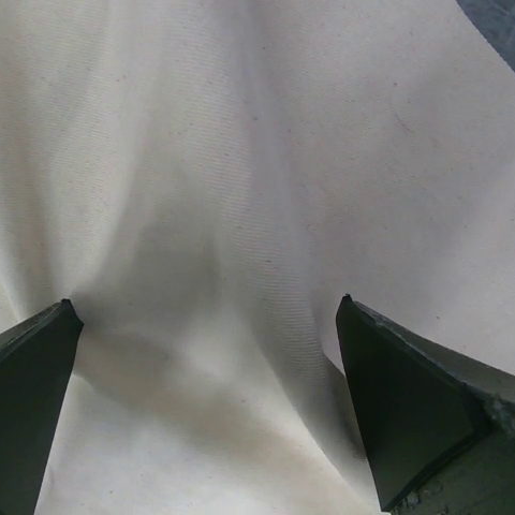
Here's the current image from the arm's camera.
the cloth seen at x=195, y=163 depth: 134 millimeters
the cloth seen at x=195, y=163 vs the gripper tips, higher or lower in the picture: higher
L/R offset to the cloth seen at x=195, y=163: 3 millimeters left
